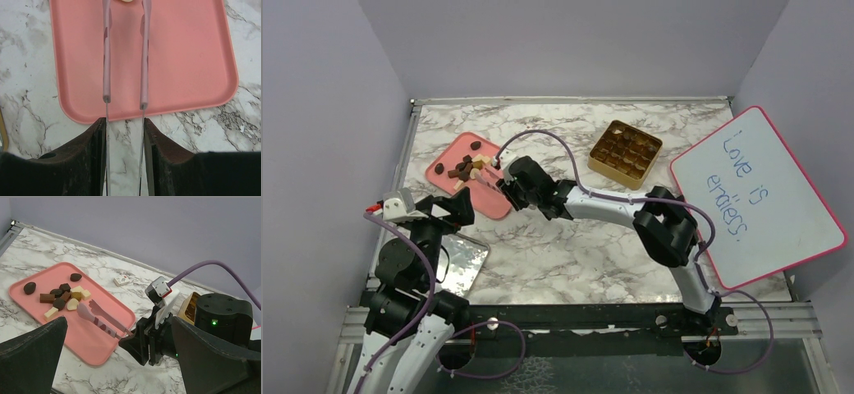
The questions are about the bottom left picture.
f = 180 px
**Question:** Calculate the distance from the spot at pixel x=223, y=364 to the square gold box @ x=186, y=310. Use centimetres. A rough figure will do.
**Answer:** It's about 58 centimetres.

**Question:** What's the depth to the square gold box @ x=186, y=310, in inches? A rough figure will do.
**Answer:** It's roughly 25 inches from the lens.

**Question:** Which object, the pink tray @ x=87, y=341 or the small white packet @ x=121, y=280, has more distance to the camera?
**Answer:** Looks like the small white packet.

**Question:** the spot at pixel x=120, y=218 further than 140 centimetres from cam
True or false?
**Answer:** false

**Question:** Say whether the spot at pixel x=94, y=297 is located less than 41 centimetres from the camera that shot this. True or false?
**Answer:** false

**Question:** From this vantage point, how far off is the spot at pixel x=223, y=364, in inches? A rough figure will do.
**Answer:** About 3 inches.

